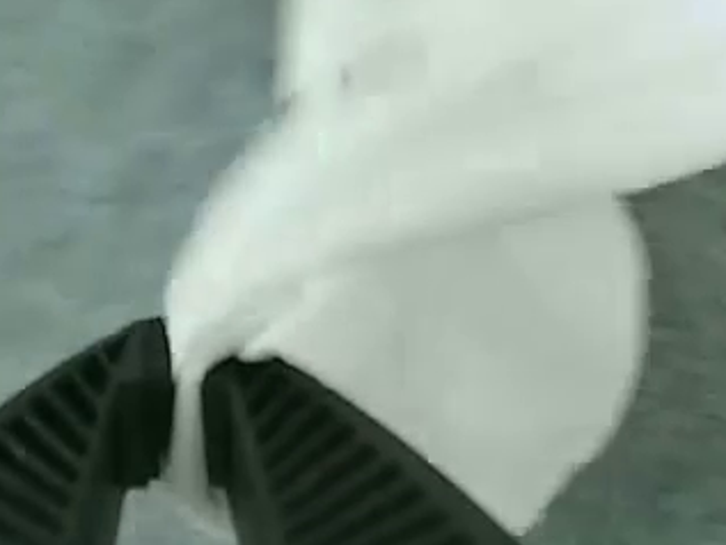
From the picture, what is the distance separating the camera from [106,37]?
325 millimetres

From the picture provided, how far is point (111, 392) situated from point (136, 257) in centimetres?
21.0

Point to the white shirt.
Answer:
[589, 56]

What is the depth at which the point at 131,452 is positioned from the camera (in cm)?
11.8

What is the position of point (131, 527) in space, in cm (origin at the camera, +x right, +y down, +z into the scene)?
(-6.9, 7.6, 31.2)

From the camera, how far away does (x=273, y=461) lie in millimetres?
111

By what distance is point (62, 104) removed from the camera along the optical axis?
324 millimetres

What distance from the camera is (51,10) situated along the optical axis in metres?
0.326

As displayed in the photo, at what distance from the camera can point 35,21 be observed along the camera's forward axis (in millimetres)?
327

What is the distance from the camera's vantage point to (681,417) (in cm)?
30.8

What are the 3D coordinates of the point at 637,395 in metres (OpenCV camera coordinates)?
(0.077, 0.034, 0.309)

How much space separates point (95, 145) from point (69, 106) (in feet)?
0.052

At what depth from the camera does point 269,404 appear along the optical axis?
0.120 meters

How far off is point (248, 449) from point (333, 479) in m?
0.011
